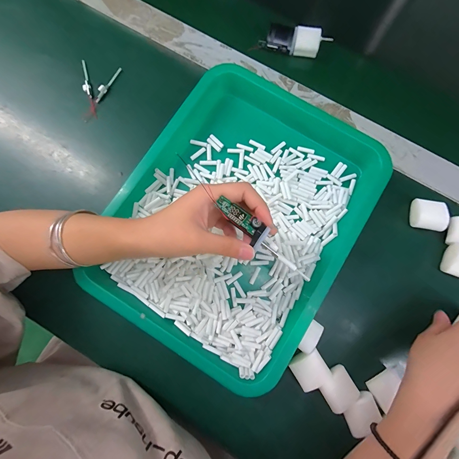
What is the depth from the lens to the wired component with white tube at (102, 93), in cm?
35.4
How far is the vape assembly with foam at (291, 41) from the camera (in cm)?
37.2
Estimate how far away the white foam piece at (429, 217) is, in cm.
31.9
